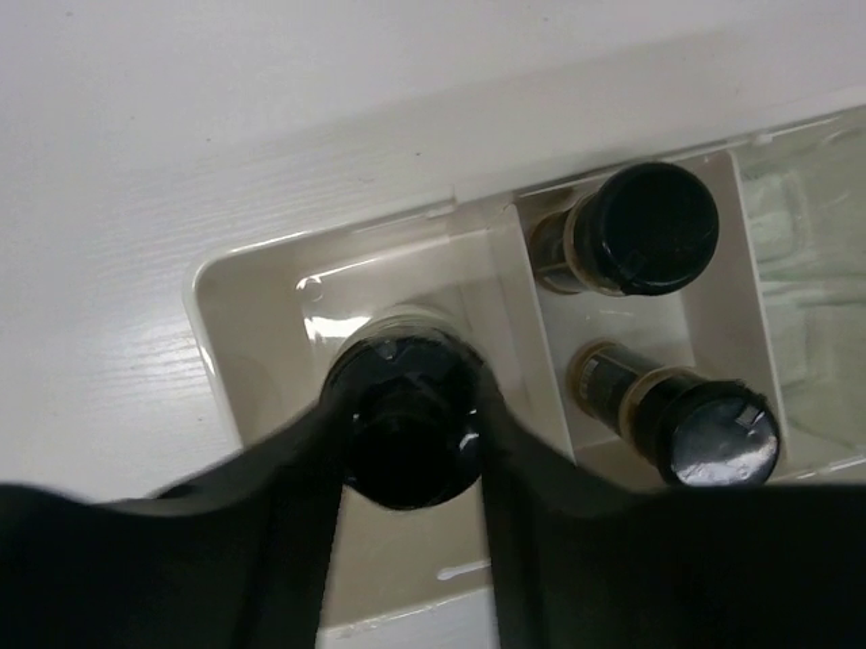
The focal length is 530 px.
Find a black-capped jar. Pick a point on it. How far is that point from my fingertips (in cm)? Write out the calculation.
Where the fingertips would meet: pixel (410, 389), depth: about 14.9 cm
Black-capped jar: pixel (639, 237), depth: about 15.9 cm
Forward = object depth - fingertip depth = 15.9 - 14.9 = 1.0 cm
Right of the fingertips: about 6.8 cm
Down from the fingertips: about -4.4 cm
Total distance = sqrt(forward^2 + right^2 + down^2) = sqrt(1.0^2 + 6.8^2 + (-4.4)^2) = 8.2 cm
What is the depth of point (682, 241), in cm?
15.9
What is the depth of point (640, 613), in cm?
3.6
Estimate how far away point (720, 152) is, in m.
0.189
